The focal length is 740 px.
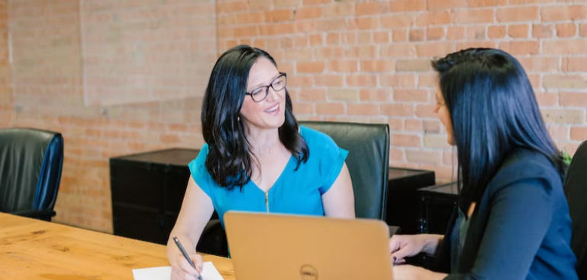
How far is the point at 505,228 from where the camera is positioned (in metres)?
1.39

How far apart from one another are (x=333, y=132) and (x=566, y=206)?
112 cm

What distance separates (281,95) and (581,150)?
0.86 metres

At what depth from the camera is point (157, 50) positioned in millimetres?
4717

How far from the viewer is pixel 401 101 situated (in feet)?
11.9

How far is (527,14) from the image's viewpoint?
3159 mm

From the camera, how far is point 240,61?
2.20m

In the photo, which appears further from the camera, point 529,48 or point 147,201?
point 147,201

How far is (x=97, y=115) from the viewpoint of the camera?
17.1 ft

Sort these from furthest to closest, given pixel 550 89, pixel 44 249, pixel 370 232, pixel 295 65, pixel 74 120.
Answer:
pixel 74 120 → pixel 295 65 → pixel 550 89 → pixel 44 249 → pixel 370 232

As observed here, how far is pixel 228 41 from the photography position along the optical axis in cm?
432

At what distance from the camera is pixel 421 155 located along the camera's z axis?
360 cm

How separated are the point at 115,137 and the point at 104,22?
79 cm

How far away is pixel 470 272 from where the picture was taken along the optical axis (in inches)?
56.5

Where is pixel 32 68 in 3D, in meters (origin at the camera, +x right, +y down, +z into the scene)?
(-2.01, -0.55, 5.65)

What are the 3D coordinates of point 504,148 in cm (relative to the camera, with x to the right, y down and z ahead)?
(42, 2, 148)

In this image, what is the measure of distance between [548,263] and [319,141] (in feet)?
3.32

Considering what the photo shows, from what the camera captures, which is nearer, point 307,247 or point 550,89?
point 307,247

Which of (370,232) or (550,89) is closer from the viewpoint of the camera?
(370,232)

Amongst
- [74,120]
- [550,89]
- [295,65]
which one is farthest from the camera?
[74,120]

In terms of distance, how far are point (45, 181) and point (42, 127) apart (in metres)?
2.61

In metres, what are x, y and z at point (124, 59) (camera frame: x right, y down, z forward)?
(-1.14, -0.54, 4.95)

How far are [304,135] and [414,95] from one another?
131 cm
